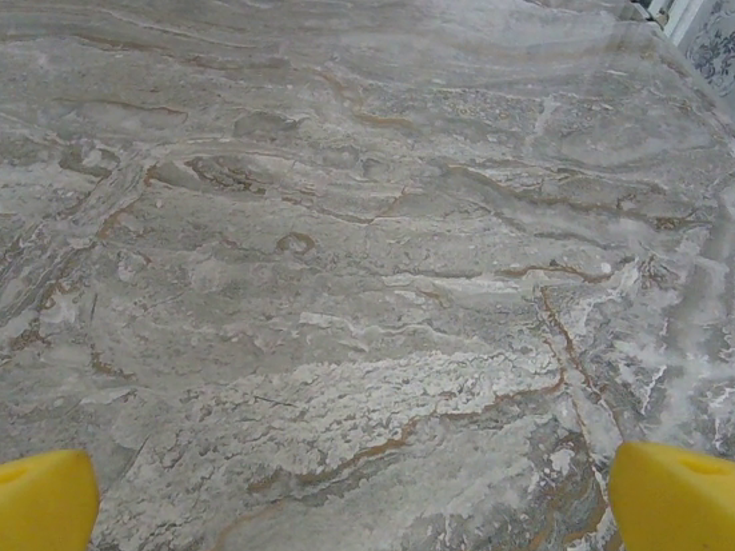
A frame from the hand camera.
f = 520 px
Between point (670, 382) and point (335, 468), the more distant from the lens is point (670, 382).
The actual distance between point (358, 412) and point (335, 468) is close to 1.9 centimetres.
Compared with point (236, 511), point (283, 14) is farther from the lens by 17.9 centimetres.
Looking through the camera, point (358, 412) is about 16.5 centimetres away.
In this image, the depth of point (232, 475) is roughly 14.9 centimetres.
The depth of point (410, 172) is 23.9 centimetres.
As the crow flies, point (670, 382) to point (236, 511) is 14.9 centimetres.
